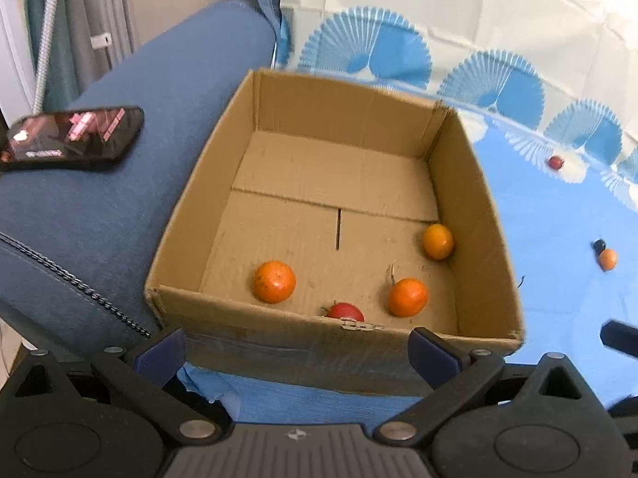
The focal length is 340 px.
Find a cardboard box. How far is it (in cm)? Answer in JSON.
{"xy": [328, 178], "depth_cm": 44.0}
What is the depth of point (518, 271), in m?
0.412
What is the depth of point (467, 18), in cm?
50.7
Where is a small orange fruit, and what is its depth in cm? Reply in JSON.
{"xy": [274, 281], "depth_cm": 30.5}
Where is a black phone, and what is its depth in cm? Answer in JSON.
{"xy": [83, 139], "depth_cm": 23.8}
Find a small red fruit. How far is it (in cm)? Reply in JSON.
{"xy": [341, 308], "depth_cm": 30.1}
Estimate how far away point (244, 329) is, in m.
0.229
